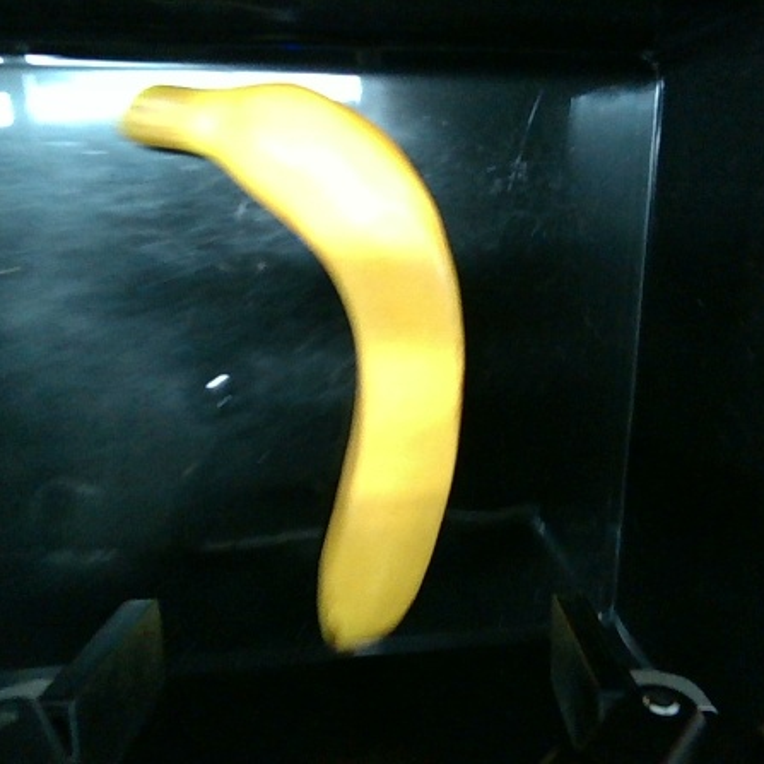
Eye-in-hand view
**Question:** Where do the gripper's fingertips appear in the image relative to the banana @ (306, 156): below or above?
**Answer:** below

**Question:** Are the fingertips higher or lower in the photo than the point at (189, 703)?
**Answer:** higher

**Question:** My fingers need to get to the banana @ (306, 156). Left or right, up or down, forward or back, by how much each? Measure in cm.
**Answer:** 1.6 centimetres to the left, 11.7 centimetres up and 2.9 centimetres forward

